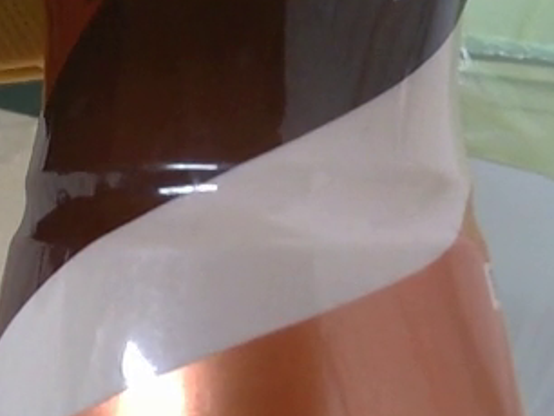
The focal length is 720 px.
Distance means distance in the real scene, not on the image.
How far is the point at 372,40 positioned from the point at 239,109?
0.014 m

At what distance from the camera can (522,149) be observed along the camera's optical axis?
222 millimetres

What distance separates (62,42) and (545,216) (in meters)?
0.209

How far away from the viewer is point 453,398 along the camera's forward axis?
0.057m

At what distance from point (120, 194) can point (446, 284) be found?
29 millimetres

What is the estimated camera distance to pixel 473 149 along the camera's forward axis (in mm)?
229

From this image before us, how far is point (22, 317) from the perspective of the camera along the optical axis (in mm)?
61

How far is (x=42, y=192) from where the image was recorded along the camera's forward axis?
0.218ft

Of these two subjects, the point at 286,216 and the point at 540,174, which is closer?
the point at 286,216

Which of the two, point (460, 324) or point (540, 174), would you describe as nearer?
point (460, 324)

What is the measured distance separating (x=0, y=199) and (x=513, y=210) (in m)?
0.532

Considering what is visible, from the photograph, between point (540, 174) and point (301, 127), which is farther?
point (540, 174)

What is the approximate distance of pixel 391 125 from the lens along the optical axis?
65 mm

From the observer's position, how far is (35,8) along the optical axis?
0.088 m

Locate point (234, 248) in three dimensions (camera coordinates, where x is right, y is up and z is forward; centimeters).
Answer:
(-0.3, -0.3, 5.8)

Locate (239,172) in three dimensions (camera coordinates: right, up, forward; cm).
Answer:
(-0.3, 0.3, 6.0)

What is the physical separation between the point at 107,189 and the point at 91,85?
0.010 meters

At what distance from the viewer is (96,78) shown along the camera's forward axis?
0.065 m

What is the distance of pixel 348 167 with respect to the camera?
62mm

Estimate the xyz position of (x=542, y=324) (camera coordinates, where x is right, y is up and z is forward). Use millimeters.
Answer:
(103, -46, 278)
